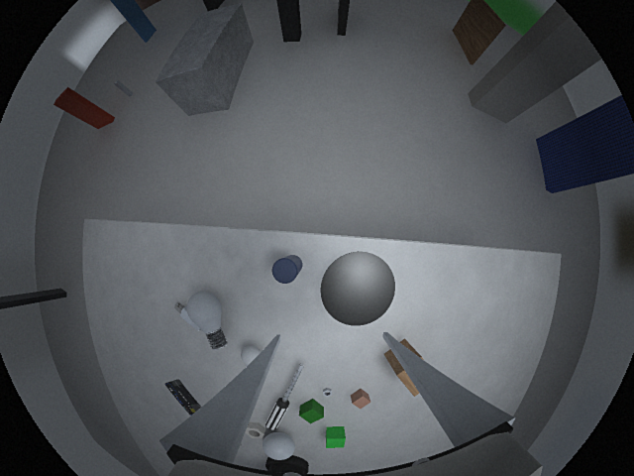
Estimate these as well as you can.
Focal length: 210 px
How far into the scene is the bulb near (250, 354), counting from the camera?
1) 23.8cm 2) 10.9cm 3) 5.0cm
1
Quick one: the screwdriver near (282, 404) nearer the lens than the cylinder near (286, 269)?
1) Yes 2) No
2
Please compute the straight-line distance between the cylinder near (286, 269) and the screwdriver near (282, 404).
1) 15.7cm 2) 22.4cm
2
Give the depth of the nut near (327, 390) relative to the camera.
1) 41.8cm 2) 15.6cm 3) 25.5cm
3
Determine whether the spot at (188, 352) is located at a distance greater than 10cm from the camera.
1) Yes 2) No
1
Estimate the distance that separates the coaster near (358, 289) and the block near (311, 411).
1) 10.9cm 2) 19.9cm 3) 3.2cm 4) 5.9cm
2
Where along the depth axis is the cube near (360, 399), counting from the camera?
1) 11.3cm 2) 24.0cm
2
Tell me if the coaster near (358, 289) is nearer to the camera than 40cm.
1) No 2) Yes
2
